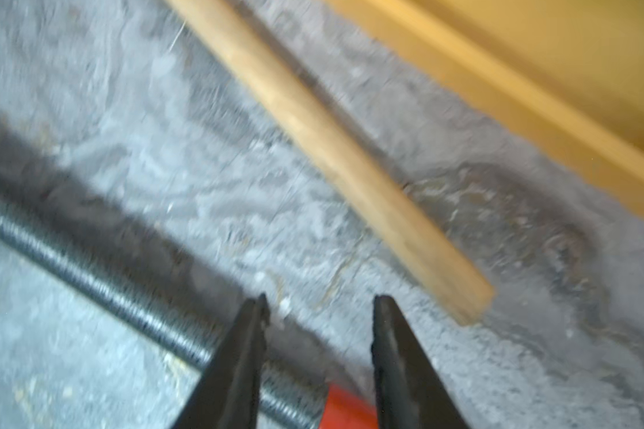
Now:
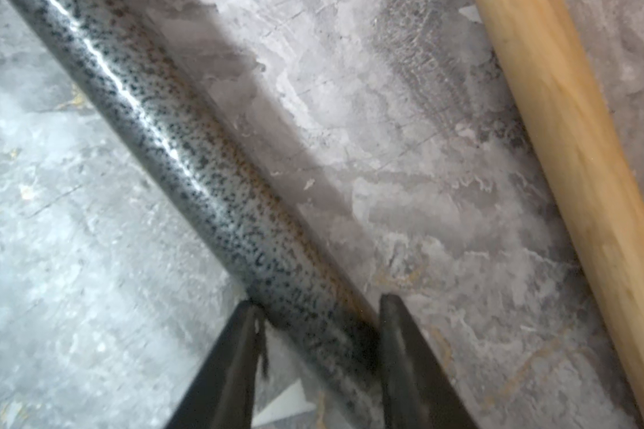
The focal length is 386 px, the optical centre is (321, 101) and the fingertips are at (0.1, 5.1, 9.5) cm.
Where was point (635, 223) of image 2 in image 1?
[347, 160]
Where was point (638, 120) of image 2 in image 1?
[372, 97]
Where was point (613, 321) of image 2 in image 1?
[370, 226]
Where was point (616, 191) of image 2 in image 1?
[329, 146]
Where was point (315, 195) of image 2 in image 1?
[175, 212]
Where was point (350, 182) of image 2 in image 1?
[194, 198]
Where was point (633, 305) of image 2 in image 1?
[367, 209]
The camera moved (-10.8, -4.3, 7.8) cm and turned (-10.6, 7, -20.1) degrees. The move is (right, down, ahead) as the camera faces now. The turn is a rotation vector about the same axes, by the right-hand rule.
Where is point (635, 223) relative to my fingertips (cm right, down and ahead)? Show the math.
Match in image 1: (347, 160)
Lens distortion: small
Without the rotation = (347, 160) rotated by (10.6, -7, 20.1) degrees = (291, 87)
Shift in x = 291 - 635 = -344 px
Pixels from centre = 291 - 321 = -30 px
Depth = (focal length * move right - pixels from centre * move ahead) / shift = (386 * (-10.8) - (-30) * 7.8) / (-344) = (-4168.8 - (-234)) / (-344) = -3934.8 / (-344) = 11.4 cm
Right of the camera: about 9.3 cm
Down from the camera: about 3.4 cm
From the fingertips = (right, down, depth) - fingertips = (9.3, 3.4, 11.4) - (0.1, 5.1, 9.5) = (9.2, -1.7, 1.9) cm
If I closed now, would that point be between the fingertips? no
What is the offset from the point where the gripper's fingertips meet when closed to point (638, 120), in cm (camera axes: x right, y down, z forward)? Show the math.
Match in image 1: (372, 97)
Lens distortion: small
Without the rotation = (372, 97) rotated by (10.6, -7, 20.1) degrees = (337, 36)
Shift in x = 337 - 638 = -301 px
Pixels from centre = 337 - 321 = 16 px
Depth = (focal length * move right - pixels from centre * move ahead) / shift = (386 * (-10.8) - 16 * 7.8) / (-301) = (-4168.8 - 124.8) / (-301) = -4293.6 / (-301) = 14.3 cm
Right of the camera = (x - centre x) * depth / focal length = (638 - 321) * 14.3 / 386 = 11.7 cm
Down from the camera = (y - centre y) * depth / focal length = (120 - 101) * 14.3 / 386 = 0.7 cm
From the fingertips = (right, down, depth) - fingertips = (11.7, 0.7, 14.3) - (0.1, 5.1, 9.5) = (11.6, -4.4, 4.8) cm
If I closed now, would that point be between the fingertips? no
